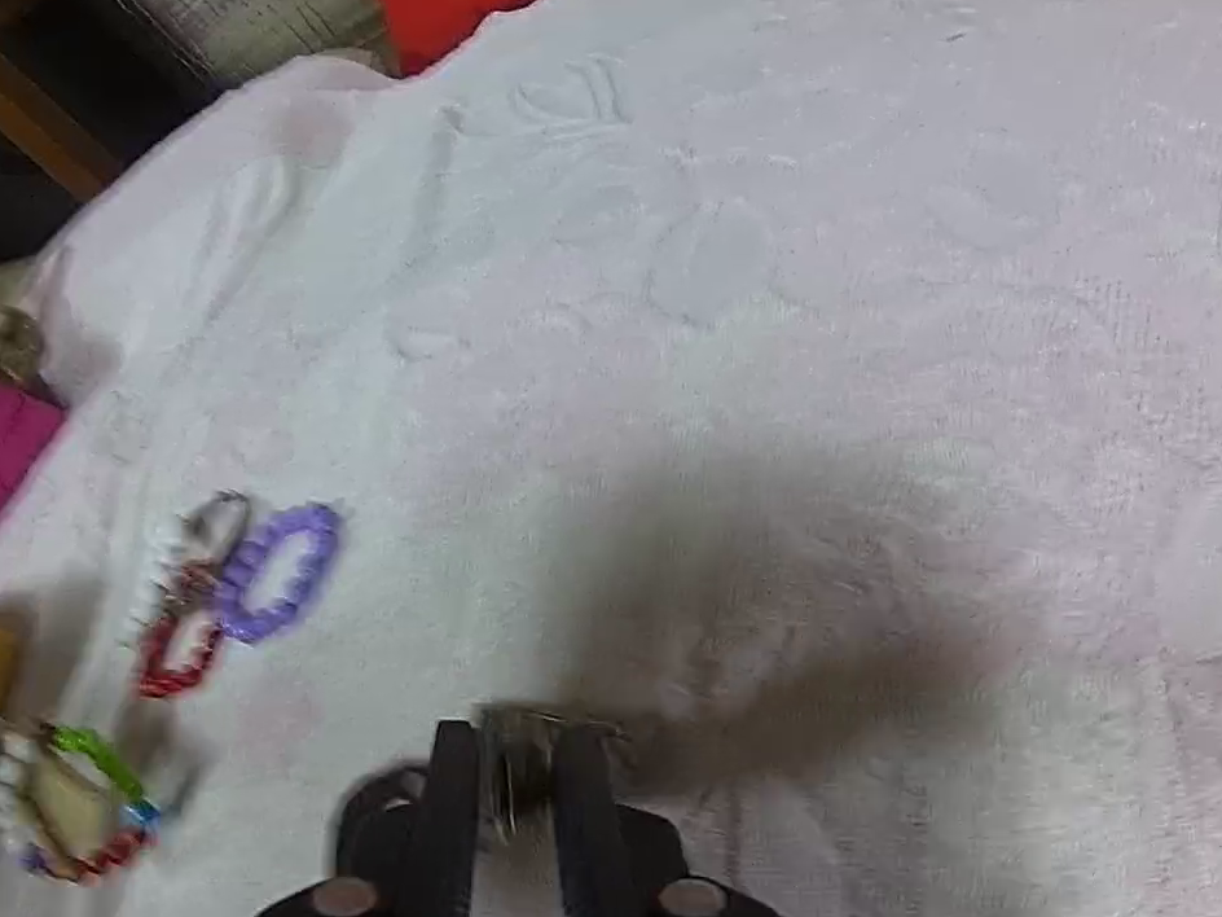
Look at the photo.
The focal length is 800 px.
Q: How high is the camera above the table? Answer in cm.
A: 15.8 cm
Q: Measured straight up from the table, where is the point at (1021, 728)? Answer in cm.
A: 0.0 cm
